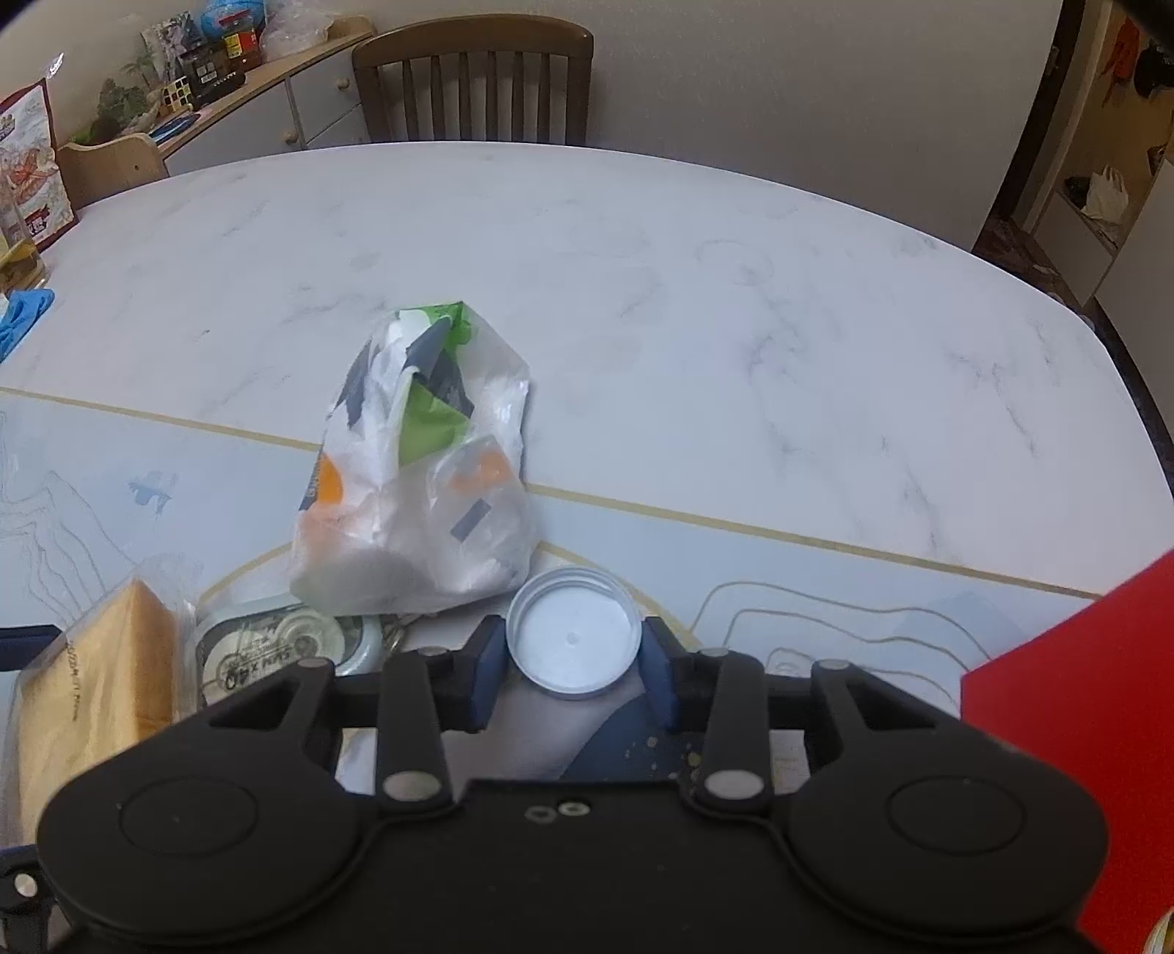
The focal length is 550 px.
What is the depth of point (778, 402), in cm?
22.3
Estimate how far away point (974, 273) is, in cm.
29.6
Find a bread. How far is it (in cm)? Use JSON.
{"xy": [128, 693], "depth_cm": 11.4}
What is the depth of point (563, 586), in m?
0.152
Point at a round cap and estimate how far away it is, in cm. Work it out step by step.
Pixel: (572, 624)
Edge pixels: (517, 665), (629, 595)
Size in pixels = √((629 − 517)² + (665 − 595)²) = 132 px
Actual size ≈ 3.8 cm
Depth = focal length × actual size ÷ size in pixels = 550 × 3.8 ÷ 132 = 15.8 cm
